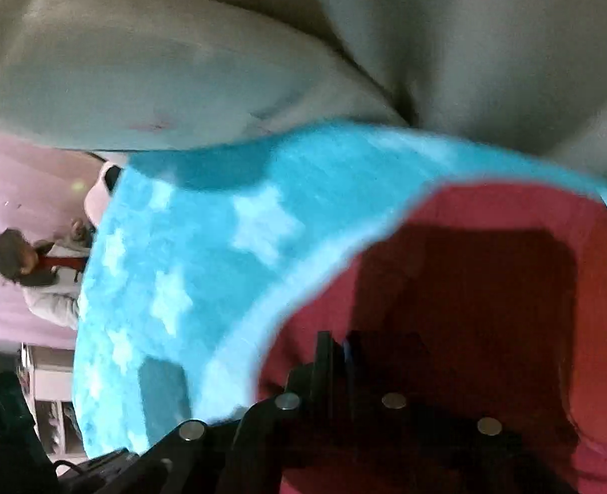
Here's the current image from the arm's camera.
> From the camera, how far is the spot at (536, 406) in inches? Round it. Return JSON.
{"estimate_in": 3}
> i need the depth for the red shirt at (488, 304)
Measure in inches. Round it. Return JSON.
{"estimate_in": 4}
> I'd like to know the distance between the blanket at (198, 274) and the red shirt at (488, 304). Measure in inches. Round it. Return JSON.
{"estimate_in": 8}
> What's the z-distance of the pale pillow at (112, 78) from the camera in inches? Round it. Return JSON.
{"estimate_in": 4}
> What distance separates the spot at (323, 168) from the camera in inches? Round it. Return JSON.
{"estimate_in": 7}
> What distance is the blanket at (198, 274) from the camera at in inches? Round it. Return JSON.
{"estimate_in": 9}
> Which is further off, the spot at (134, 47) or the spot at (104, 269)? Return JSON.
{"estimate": "spot at (104, 269)"}
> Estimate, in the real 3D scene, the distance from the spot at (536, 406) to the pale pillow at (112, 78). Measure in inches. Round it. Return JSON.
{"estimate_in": 9}
